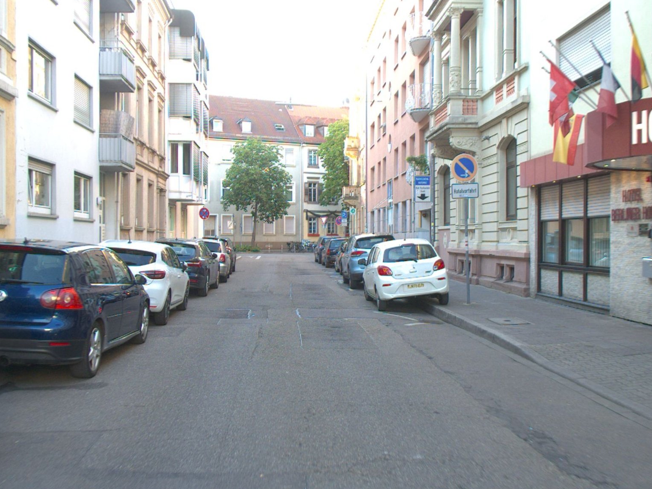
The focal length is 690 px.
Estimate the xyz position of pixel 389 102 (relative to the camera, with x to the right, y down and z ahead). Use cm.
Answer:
(352, -747, 3801)

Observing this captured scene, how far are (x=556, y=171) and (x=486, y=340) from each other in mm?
5122

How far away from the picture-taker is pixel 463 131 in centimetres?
2063

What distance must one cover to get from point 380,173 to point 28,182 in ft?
94.7

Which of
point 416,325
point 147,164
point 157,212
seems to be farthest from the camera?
point 157,212

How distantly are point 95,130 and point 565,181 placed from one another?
14423 millimetres

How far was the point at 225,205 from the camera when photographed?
71617 mm

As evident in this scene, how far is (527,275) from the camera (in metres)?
16.9

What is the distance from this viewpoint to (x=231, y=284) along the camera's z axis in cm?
2418

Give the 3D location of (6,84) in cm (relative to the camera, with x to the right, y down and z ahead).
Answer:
(-676, -321, 1445)

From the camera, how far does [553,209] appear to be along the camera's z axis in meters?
15.7

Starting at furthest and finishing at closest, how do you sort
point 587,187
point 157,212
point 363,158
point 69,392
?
point 363,158 > point 157,212 > point 587,187 > point 69,392

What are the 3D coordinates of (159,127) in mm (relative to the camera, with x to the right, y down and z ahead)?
(-8026, -5370, 33174)

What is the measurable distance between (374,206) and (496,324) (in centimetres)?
3296

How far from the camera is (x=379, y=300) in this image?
15.4m

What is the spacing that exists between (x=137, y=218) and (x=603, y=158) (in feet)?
70.6

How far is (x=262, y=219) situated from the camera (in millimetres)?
74042

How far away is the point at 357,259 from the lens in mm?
21585

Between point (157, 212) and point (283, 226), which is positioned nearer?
point (157, 212)

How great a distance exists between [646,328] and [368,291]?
26.7ft

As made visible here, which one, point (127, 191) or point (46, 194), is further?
point (127, 191)

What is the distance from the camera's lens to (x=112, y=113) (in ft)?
80.5
